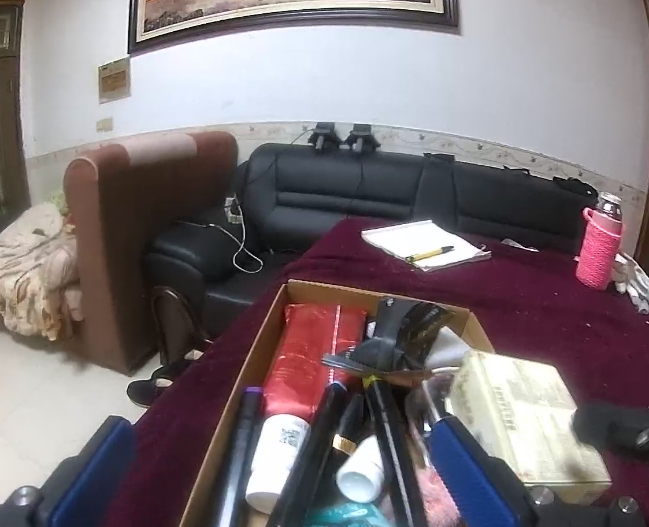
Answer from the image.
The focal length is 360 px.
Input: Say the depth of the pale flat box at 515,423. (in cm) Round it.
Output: Around 15 cm.
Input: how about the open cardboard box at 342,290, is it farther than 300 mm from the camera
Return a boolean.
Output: True
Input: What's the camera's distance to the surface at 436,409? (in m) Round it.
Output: Around 0.21 m.
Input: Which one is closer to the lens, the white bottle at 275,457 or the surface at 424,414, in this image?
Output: The white bottle at 275,457.
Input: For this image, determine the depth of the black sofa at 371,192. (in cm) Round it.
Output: Around 153 cm.
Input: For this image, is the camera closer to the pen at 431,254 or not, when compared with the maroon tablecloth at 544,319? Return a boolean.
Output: False
